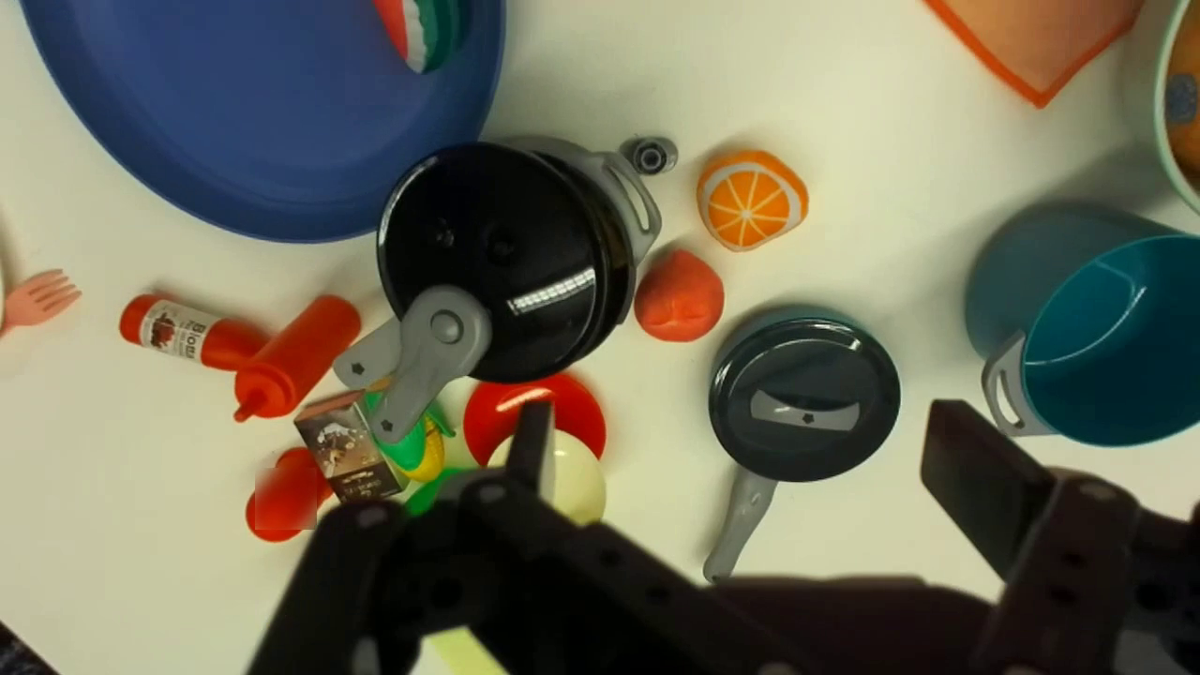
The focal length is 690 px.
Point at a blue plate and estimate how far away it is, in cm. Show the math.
Pixel: (253, 102)
Opposite edges: (82, 121), (484, 121)
Size in the image = 484 - 82 = 402 px
Actual size ≈ 22.1 cm
Depth = focal length * actual size / size in the image = 690 * 22.1 / 402 = 37.9 cm
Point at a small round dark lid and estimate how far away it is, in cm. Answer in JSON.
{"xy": [808, 373], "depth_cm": 41.0}
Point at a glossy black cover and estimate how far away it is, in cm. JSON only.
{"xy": [497, 248], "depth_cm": 31.8}
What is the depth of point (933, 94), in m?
0.372
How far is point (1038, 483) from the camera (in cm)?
12.3
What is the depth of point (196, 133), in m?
0.399
